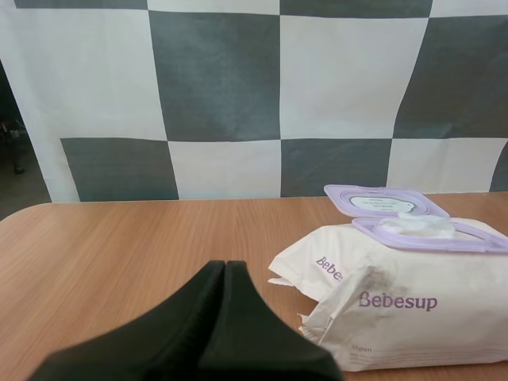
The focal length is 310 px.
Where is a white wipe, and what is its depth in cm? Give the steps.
Pixel: (425, 226)
Edges: (379, 222), (455, 228)
Apparent size = sqrt((455 - 379)**2 + (228 - 222)**2) = 76 px
Actual size ~ 6.0 cm
Distance from the camera = focal length * actual size / apparent size = 310 * 6.0 / 76 = 24.5 cm
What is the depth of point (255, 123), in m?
0.413
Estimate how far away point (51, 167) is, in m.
0.450
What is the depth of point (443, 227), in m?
0.247
